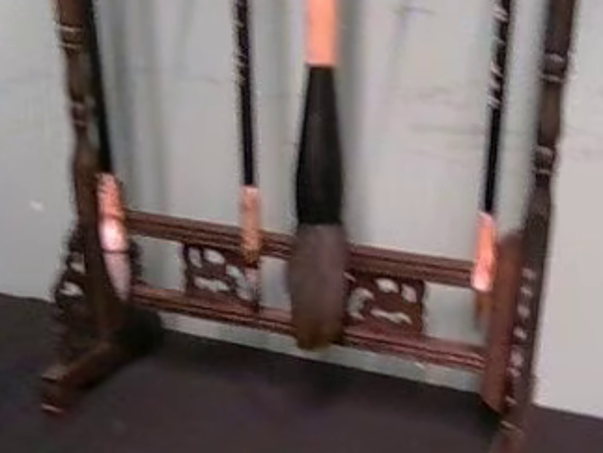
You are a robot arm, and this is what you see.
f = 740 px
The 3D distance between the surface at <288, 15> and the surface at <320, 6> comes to 10 centimetres.
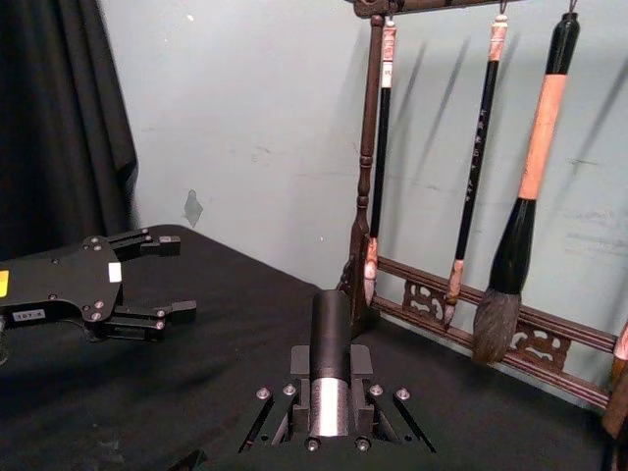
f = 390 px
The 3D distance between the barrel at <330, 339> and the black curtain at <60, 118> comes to 89 centimetres.
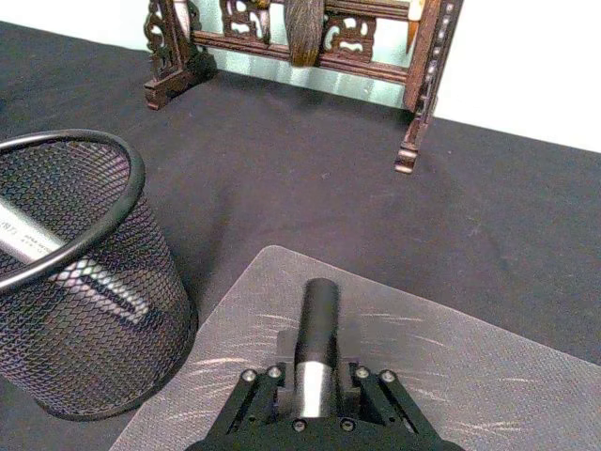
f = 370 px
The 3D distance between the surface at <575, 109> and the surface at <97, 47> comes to 55 centimetres.
